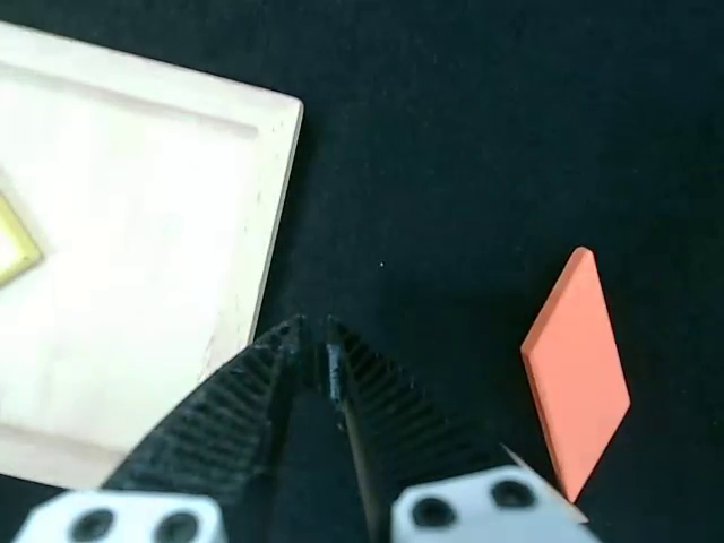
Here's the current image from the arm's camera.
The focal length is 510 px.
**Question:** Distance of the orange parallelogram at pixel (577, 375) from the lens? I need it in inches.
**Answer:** The camera is 6 in from the orange parallelogram at pixel (577, 375).

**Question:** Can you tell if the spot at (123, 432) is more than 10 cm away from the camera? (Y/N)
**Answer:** Y

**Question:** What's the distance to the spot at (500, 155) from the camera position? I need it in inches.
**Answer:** Estimated at 6 in.

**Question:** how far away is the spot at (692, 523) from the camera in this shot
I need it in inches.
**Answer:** The spot at (692, 523) sits about 6 in away.

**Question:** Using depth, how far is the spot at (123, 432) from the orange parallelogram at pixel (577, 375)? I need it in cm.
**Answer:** 13 cm

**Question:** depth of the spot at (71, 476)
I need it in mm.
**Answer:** The spot at (71, 476) sits about 151 mm away.

